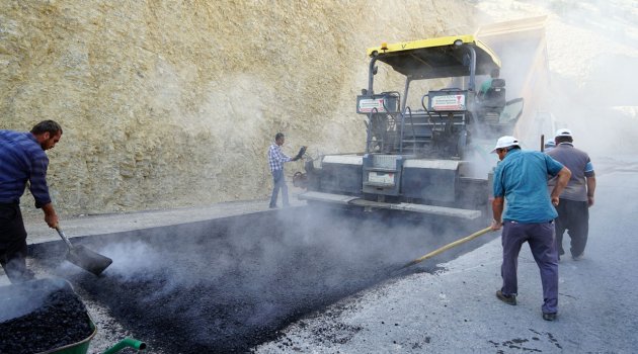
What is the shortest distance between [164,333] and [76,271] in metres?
2.10

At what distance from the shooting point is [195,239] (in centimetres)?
572

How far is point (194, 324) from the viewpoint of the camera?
3.03 metres

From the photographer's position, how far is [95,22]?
337 inches

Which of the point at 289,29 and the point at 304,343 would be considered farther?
the point at 289,29

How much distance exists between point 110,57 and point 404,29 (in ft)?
47.6

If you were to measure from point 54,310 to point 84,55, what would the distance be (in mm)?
7561

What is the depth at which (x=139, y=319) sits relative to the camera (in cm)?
312

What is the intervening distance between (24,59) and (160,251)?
5626 mm

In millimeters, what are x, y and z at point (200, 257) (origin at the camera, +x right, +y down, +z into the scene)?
(-1522, 1030, 4820)

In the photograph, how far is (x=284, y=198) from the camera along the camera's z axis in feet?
27.5

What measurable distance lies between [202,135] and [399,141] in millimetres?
5453

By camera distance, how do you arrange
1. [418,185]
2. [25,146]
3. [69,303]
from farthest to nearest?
1. [418,185]
2. [25,146]
3. [69,303]

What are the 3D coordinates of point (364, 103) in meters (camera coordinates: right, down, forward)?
(0.83, -1.36, 6.97)

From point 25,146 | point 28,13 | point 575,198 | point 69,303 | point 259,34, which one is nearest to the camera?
point 69,303

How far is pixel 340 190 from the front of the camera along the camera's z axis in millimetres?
6594

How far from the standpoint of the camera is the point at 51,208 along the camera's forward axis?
3295 millimetres

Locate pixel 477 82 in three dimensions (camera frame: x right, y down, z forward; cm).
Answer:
(385, -230, 915)

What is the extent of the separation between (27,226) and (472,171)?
7.35m

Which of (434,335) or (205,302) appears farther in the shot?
(205,302)

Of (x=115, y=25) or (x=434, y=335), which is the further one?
(x=115, y=25)

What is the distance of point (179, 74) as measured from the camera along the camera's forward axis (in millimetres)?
9891

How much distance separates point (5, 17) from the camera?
7.41 meters
